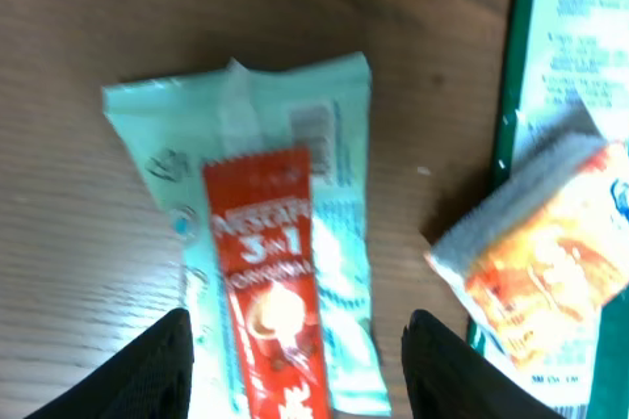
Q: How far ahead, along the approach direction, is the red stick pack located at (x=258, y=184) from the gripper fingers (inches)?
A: The red stick pack located at (x=258, y=184): 1.8 in.
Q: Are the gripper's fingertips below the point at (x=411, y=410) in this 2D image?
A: No.
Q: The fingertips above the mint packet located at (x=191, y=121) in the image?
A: No.
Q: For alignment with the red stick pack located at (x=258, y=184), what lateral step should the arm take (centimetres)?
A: Estimate: 1.0 cm left.
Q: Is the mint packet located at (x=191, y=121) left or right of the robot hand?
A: Should be left.
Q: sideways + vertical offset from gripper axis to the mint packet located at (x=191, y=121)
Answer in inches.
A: It's 1.2 in left and 1.3 in up in the gripper's frame.
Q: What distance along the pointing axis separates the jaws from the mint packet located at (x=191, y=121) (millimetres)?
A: 53 mm ahead.
